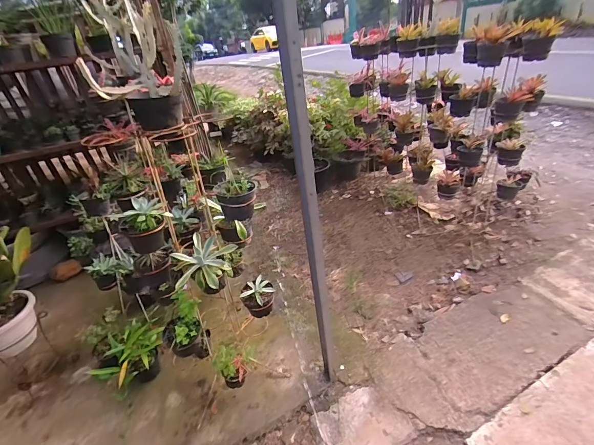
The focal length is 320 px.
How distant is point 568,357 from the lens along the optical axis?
166.0cm

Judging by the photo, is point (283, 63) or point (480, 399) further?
point (480, 399)

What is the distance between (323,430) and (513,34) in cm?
208.0

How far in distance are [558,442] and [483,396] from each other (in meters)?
0.298

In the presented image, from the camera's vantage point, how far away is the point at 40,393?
5.708 feet

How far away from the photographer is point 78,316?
2.166 metres

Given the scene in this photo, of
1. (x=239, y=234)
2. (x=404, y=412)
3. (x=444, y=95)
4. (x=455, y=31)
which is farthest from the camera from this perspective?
(x=444, y=95)

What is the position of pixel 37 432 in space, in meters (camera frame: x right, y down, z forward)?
(-1.262, 1.025, 1.562)

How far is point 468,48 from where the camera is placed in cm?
173.7

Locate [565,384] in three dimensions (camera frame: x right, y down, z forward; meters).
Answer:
(1.294, 0.781, 1.547)

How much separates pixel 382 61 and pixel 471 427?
2.370 meters

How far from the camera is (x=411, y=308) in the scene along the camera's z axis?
2.035 m

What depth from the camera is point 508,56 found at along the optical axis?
64.61 inches

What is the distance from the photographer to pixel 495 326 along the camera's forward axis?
5.761 ft

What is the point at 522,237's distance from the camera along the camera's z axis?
7.793 feet

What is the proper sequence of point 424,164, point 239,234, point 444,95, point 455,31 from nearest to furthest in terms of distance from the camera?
point 239,234 → point 455,31 → point 444,95 → point 424,164

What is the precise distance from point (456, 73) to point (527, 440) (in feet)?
6.241

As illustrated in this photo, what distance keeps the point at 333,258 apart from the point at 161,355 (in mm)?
1333

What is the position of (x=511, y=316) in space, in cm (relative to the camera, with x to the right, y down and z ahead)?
(122.3, 53.9, 183.2)

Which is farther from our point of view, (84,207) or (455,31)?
(455,31)

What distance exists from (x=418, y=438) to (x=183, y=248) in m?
1.307

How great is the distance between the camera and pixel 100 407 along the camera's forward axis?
5.275 ft

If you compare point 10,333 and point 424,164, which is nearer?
point 10,333
